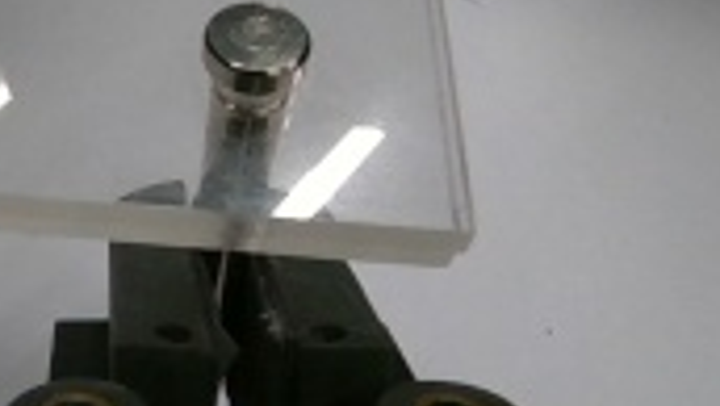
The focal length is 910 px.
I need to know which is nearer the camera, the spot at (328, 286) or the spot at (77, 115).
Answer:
the spot at (328, 286)
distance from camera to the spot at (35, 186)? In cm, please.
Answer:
around 13.9 centimeters
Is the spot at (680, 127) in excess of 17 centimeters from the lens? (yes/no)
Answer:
yes
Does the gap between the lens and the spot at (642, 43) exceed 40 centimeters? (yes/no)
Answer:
no
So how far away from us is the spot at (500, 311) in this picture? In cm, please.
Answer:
around 16.4 centimeters
